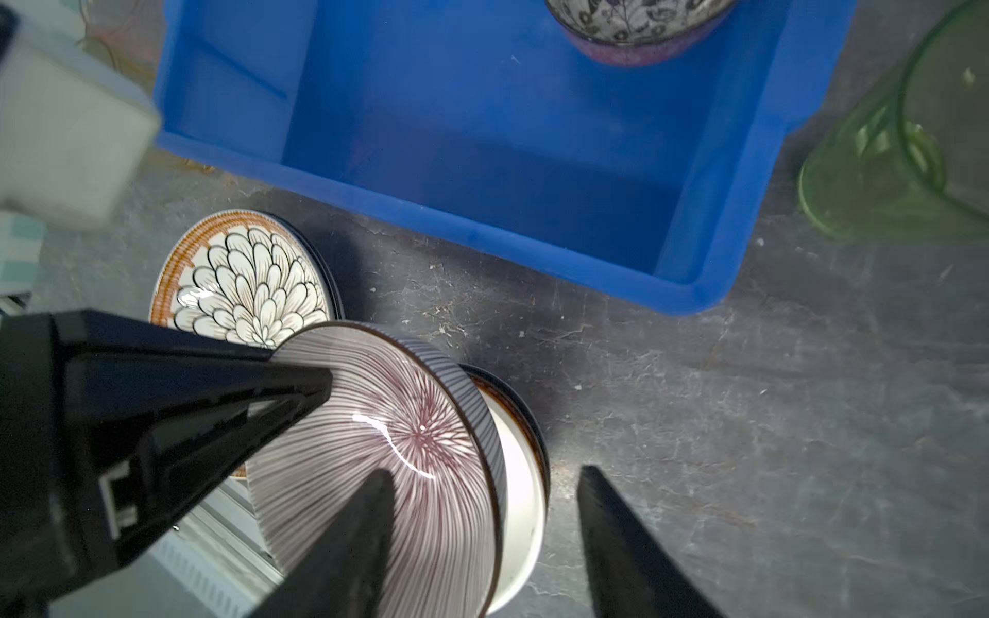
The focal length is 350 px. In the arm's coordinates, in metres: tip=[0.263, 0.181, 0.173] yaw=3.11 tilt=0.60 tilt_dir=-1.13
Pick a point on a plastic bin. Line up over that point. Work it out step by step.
Plastic bin: pixel (434, 114)
Spot straight below the gripper: (498, 466)
Offset right in the picture ≈ -0.086 m
Offset up in the picture ≈ 0.195 m
Picture right, in the arm's axes = (cos(yaw), sin(yaw)) = (cos(3.11), sin(3.11)) = (-1.000, 0.032)
Picture up, in the arm's axes = (-sin(yaw), cos(yaw)) = (-0.032, -1.000)
Move = offset right × picture right + offset up × picture up = -0.086 × (-1.000, 0.032) + 0.195 × (-0.032, -1.000) = (0.080, -0.198) m
Target = tip + move = (0.263, 0.181) + (0.080, -0.198) = (0.343, -0.017) m
Length of the move = √(0.080² + (-0.198)²) = 0.214 m
Lined up before the move (within 0.02 m)? 0.214 ≥ 0.02, so no
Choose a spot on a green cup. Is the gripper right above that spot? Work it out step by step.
Green cup: pixel (894, 176)
Spot straight below the gripper: (498, 466)
Offset right in the picture ≈ 0.140 m
Offset up in the picture ≈ 0.093 m
Picture right, in the arm's axes = (cos(yaw), sin(yaw)) = (cos(3.11), sin(3.11)) = (-1.000, 0.032)
Picture up, in the arm's axes = (-sin(yaw), cos(yaw)) = (-0.032, -1.000)
Move = offset right × picture right + offset up × picture up = 0.140 × (-1.000, 0.032) + 0.093 × (-0.032, -1.000) = (-0.143, -0.089) m
Target = tip + move = (0.263, 0.181) + (-0.143, -0.089) = (0.120, 0.092) m
Length of the move = √((-0.143)² + (-0.089)²) = 0.168 m
Lined up (within 0.02 m)? 0.168 ≥ 0.02, so no
